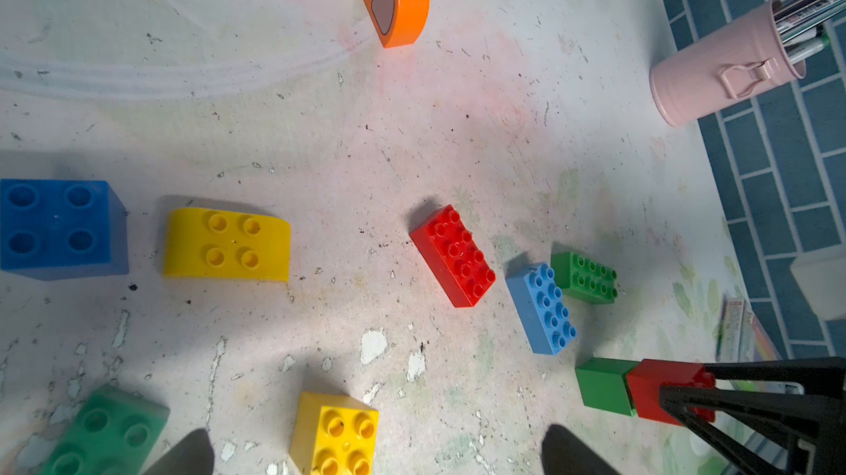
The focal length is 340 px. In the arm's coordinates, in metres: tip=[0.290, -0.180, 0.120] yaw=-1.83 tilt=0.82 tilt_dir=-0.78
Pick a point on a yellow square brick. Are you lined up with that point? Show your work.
Yellow square brick: pixel (219, 243)
Where the gripper would land, going straight down: (286, 377)
Offset right in the image ~ -0.041 m
Offset up in the image ~ 0.065 m
Image right, in the arm's axes = (cos(yaw), sin(yaw)) = (cos(-1.83), sin(-1.83)) = (-0.256, -0.967)
Image up, in the arm's axes = (-sin(yaw), cos(yaw)) = (0.967, -0.256)
Move = offset right * image right + offset up * image up = -0.041 * (-0.256, -0.967) + 0.065 * (0.967, -0.256) = (0.073, 0.023) m
New position = tip + move = (0.290, -0.180) + (0.073, 0.023) = (0.363, -0.157) m
Distance to move = sqrt(0.073**2 + 0.023**2) = 0.077 m
Lined up (within 0.02 m)? 0.077 >= 0.02, so no
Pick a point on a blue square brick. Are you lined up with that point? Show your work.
Blue square brick: pixel (535, 293)
Where the gripper would land, going straight down: (286, 377)
Offset right in the image ~ 0.190 m
Offset up in the image ~ 0.048 m
Image right, in the arm's axes = (cos(yaw), sin(yaw)) = (cos(-1.83), sin(-1.83)) = (-0.256, -0.967)
Image up, in the arm's axes = (-sin(yaw), cos(yaw)) = (0.967, -0.256)
Move = offset right * image right + offset up * image up = 0.190 * (-0.256, -0.967) + 0.048 * (0.967, -0.256) = (-0.002, -0.196) m
New position = tip + move = (0.290, -0.180) + (-0.002, -0.196) = (0.288, -0.376) m
Distance to move = sqrt((-0.002)**2 + (-0.196)**2) = 0.196 m
Lined up (within 0.02 m)? 0.196 >= 0.02, so no
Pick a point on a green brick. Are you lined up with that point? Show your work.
Green brick: pixel (602, 374)
Where the gripper would land, going straight down: (286, 377)
Offset right in the image ~ 0.257 m
Offset up in the image ~ -0.013 m
Image right, in the arm's axes = (cos(yaw), sin(yaw)) = (cos(-1.83), sin(-1.83)) = (-0.256, -0.967)
Image up, in the arm's axes = (-sin(yaw), cos(yaw)) = (0.967, -0.256)
Move = offset right * image right + offset up * image up = 0.257 * (-0.256, -0.967) + (-0.013) * (0.967, -0.256) = (-0.078, -0.245) m
New position = tip + move = (0.290, -0.180) + (-0.078, -0.245) = (0.212, -0.425) m
Distance to move = sqrt((-0.078)**2 + (-0.245)**2) = 0.257 m
Lined up (within 0.02 m)? 0.257 >= 0.02, so no
